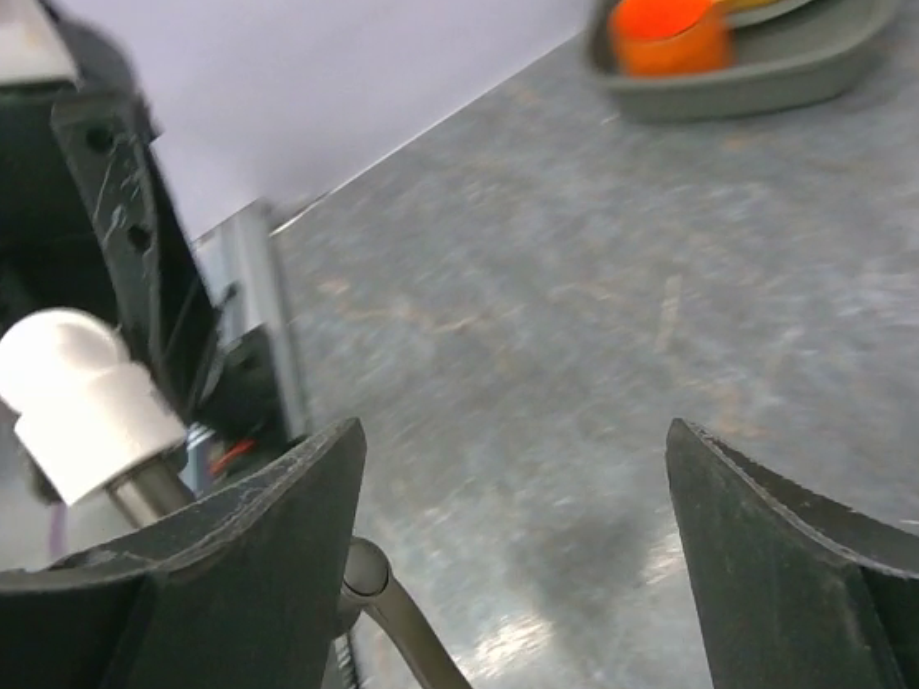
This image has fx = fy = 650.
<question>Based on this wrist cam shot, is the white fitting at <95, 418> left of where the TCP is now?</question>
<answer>yes</answer>
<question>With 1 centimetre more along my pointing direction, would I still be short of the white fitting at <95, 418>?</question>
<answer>yes</answer>
